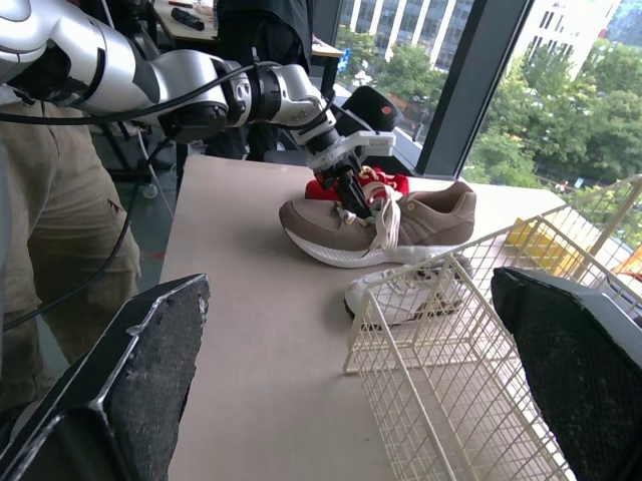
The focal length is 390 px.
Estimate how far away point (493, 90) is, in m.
1.11
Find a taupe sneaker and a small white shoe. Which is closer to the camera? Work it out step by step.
Taupe sneaker: at (413, 227), depth ≈ 49.5 cm
Small white shoe: at (406, 298), depth ≈ 41.9 cm
Depths: 41.9 < 49.5
Answer: small white shoe
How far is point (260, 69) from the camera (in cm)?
41.8
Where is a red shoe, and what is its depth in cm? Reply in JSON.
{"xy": [368, 174], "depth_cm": 53.4}
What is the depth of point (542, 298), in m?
0.08
